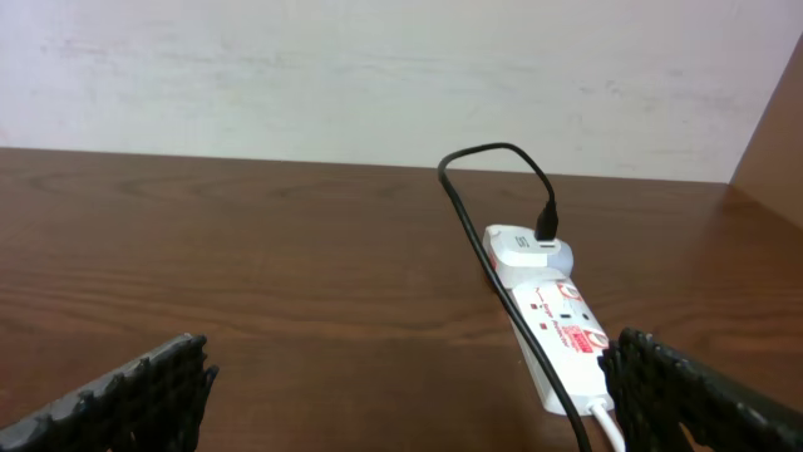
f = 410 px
Q1. left or right of the jaws: the white adapter at (531, 263)
A1. Right.

Q2. If we only count the gripper's forward direction, how far is the white adapter at (531, 263) from the fingertips in cm?
A2. Approximately 23.2cm.

